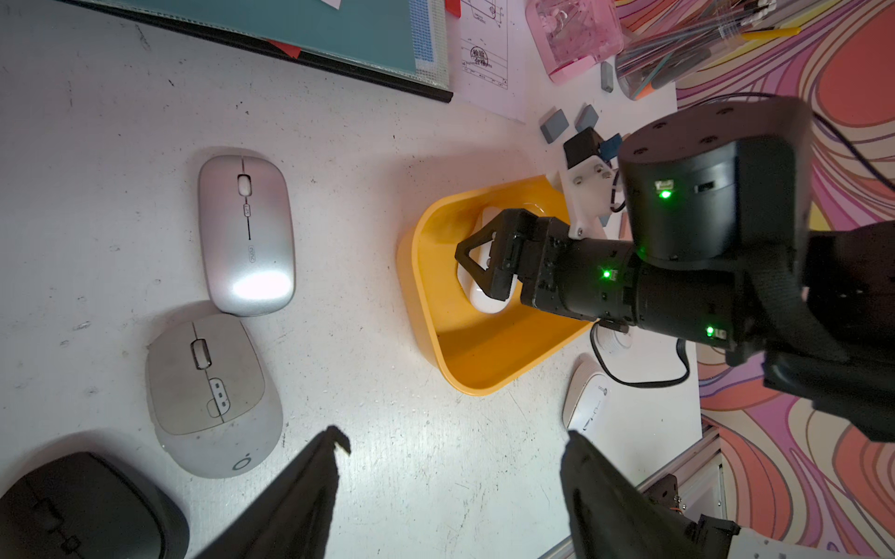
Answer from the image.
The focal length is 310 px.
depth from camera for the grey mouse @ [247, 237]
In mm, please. 222 mm
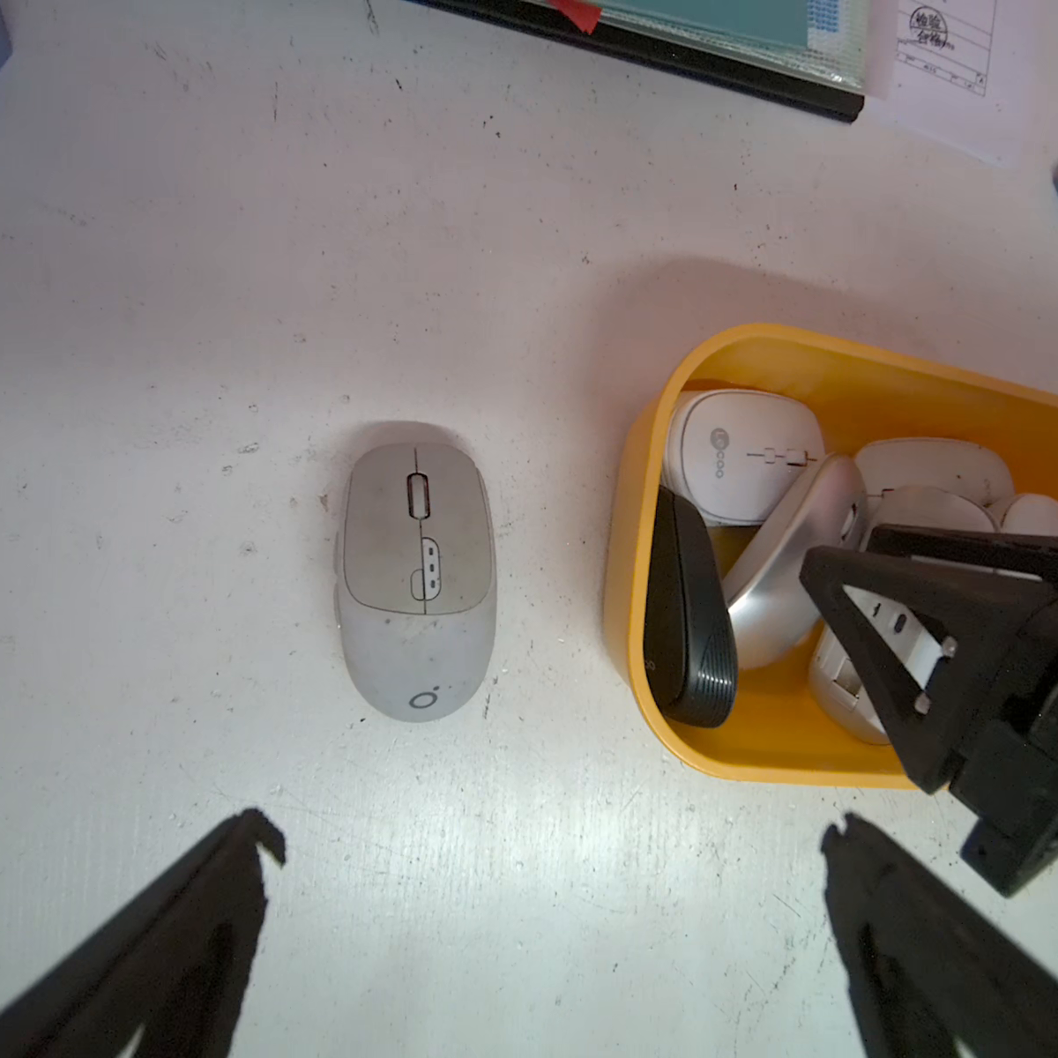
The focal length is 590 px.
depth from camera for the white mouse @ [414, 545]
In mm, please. 228 mm
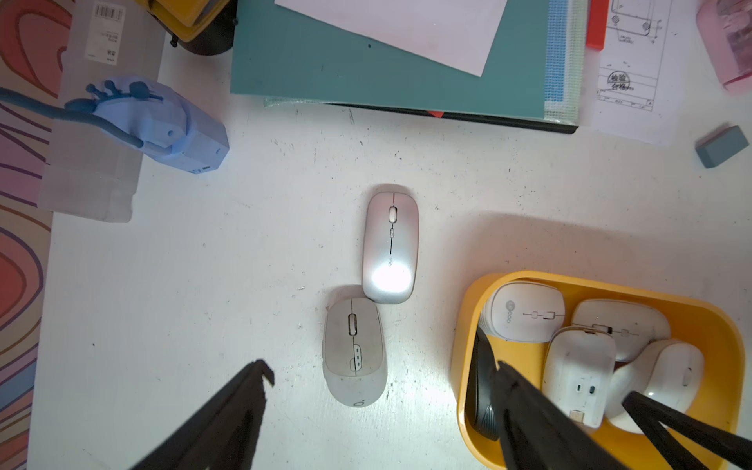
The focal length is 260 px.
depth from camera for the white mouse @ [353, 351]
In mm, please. 252 mm
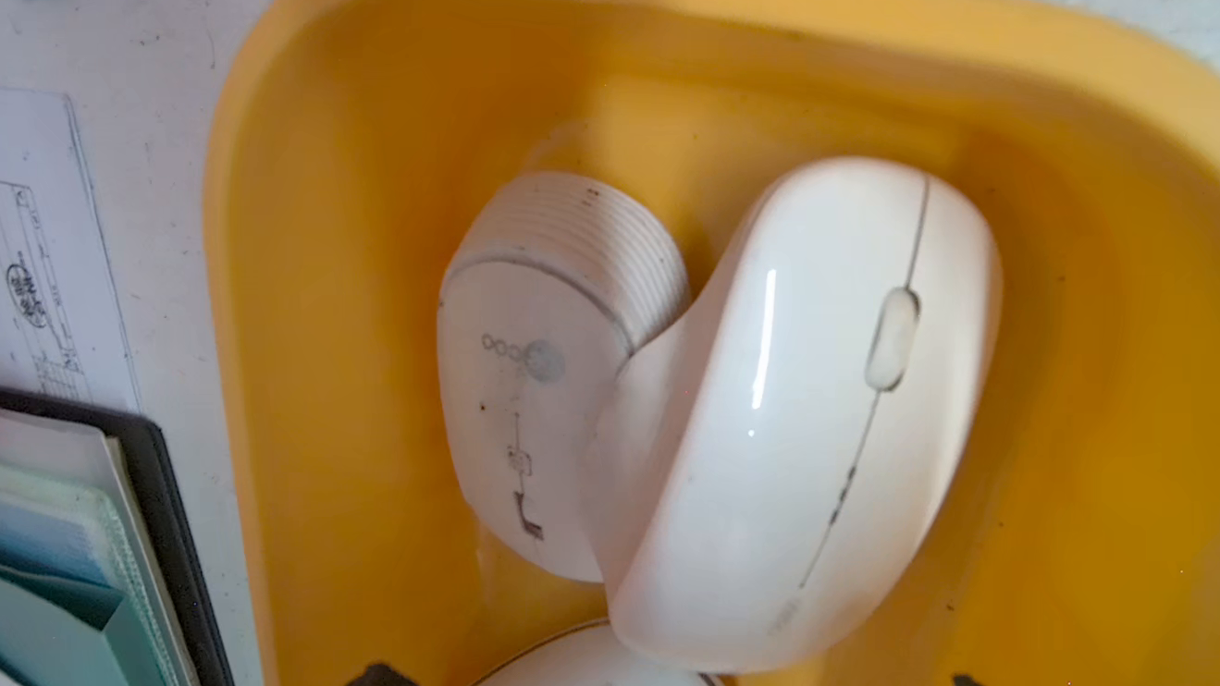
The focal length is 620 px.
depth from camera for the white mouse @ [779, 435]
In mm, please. 96 mm
